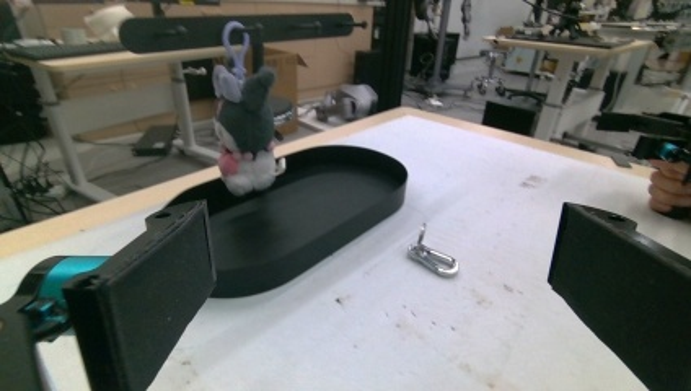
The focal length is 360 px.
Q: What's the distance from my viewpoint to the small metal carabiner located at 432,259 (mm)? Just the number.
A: 327
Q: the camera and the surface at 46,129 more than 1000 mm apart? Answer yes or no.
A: Yes.
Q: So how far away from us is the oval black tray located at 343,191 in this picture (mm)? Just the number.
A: 439
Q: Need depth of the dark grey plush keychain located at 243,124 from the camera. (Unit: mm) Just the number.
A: 319
